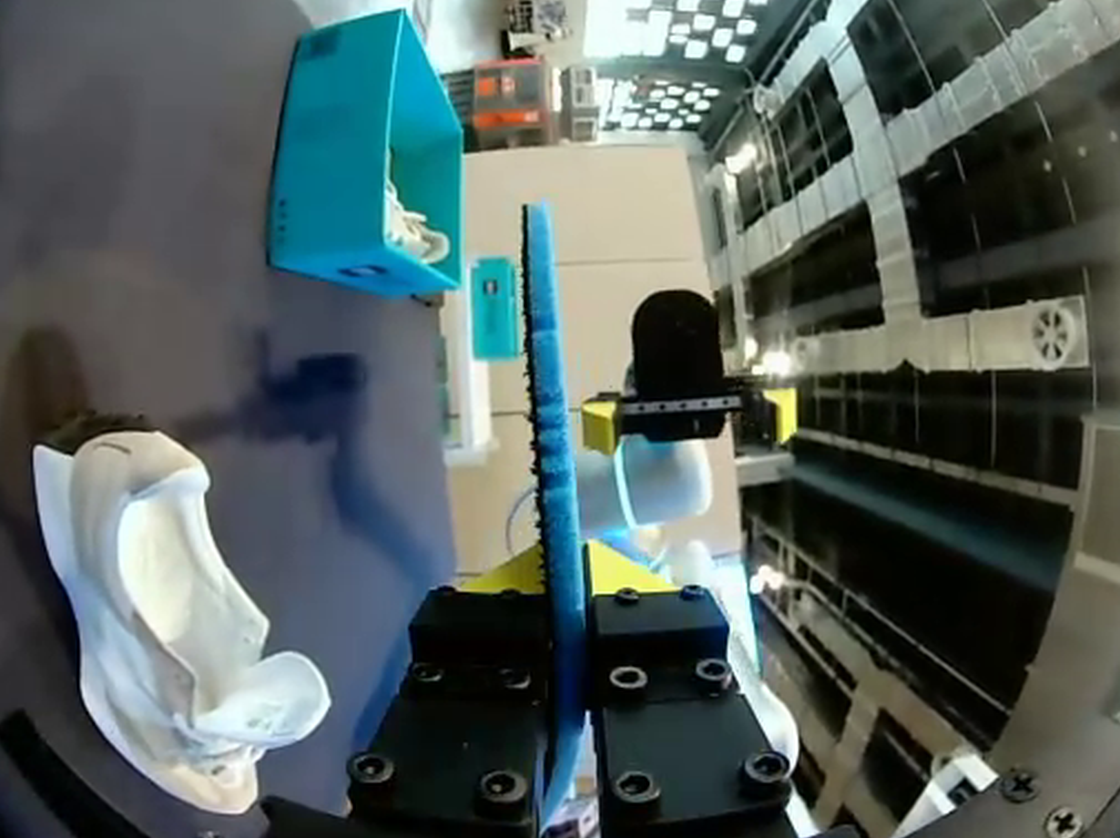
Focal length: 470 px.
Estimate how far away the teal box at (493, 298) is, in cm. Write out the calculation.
Real size ≈ 40.6 cm
Edges: (492, 257), (496, 359)
Size in the image = sqrt((496 - 492)^2 + (359 - 257)^2) = 102 px
Depth = focal length * real size / size in the image = 470 * 40.6 / 102 = 187.1 cm
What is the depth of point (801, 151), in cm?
583.1
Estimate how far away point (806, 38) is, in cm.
498.8
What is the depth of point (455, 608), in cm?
8.2
